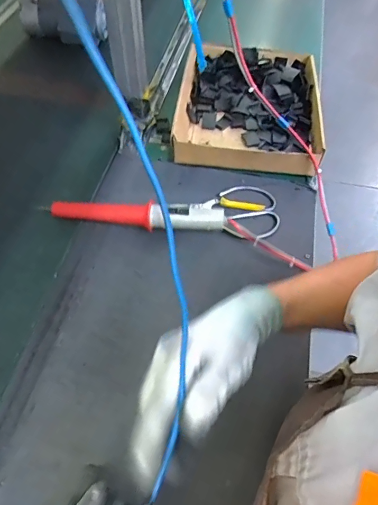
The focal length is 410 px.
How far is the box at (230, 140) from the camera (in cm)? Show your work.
Endpoints: (173, 114), (323, 114)
Physical span ≈ 27.6 cm
Apparent span = 323 - 173 = 150 px
Depth = focal length * physical span / apparent span = 410 * 27.6 / 150 = 75.4 cm
